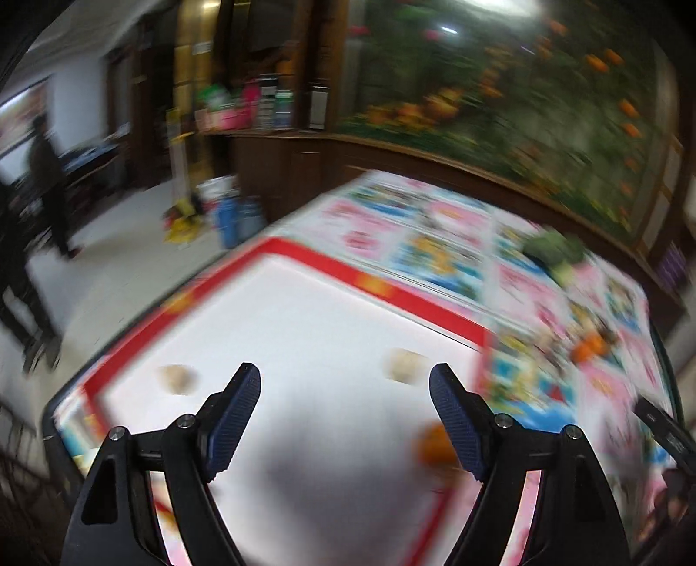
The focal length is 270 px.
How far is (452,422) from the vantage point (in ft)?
0.270

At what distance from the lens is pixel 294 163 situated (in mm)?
1250

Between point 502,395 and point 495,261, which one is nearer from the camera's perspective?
point 502,395

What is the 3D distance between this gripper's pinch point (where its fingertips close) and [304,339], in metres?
0.091

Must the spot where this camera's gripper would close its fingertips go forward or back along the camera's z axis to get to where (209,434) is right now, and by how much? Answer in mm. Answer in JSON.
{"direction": "back", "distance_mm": 67}

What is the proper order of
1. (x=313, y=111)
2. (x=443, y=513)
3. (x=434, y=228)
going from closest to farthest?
(x=443, y=513)
(x=434, y=228)
(x=313, y=111)

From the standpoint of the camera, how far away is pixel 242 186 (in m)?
1.453

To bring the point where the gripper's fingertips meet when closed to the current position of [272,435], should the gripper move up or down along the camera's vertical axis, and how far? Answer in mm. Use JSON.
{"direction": "down", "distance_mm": 56}

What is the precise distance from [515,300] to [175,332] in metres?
0.380

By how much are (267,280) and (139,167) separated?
11.277 feet

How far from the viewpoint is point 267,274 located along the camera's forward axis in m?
0.270

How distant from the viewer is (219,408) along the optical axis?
76mm

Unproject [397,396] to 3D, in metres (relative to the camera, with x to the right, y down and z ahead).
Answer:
(0.038, 0.075, 0.185)

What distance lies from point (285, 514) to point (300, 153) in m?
1.410

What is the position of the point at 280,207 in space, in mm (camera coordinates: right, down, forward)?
(-358, -483, 1404)

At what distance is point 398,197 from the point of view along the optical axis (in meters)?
0.486

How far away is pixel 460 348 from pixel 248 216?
4.558 ft

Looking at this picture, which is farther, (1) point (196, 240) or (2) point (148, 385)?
(1) point (196, 240)

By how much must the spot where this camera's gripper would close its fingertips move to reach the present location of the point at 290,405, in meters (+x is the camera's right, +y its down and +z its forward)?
(-0.037, 0.041, 0.041)

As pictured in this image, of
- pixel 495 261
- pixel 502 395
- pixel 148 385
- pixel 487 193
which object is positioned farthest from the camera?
pixel 487 193

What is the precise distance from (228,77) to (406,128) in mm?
1345

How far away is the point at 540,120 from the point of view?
75.2cm

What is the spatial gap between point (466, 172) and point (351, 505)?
3.947 feet

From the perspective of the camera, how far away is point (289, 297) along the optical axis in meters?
0.250

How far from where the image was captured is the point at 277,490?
12.6 cm

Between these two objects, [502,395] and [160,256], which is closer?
[502,395]

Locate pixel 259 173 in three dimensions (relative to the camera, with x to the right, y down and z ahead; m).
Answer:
(-0.481, -0.678, 1.341)
